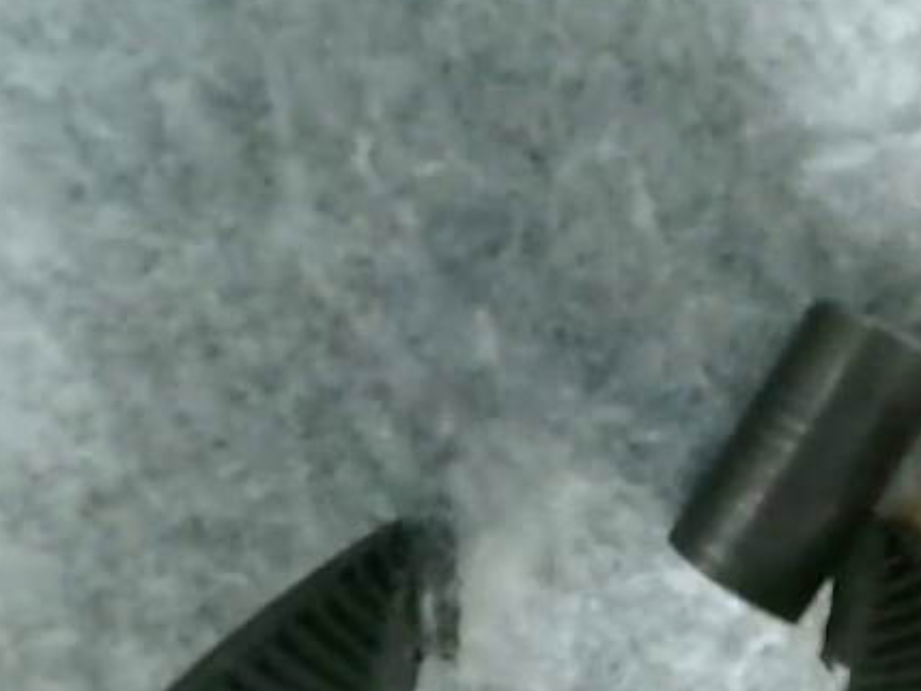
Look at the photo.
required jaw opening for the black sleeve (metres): 0.02
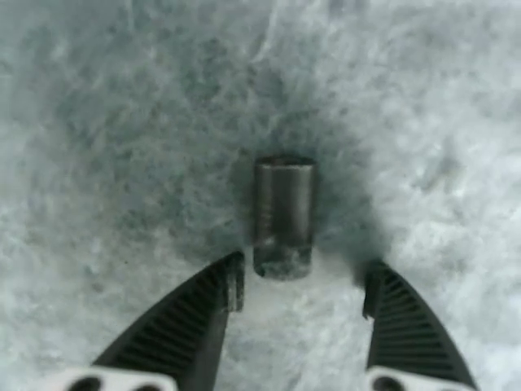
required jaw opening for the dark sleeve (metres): 0.02
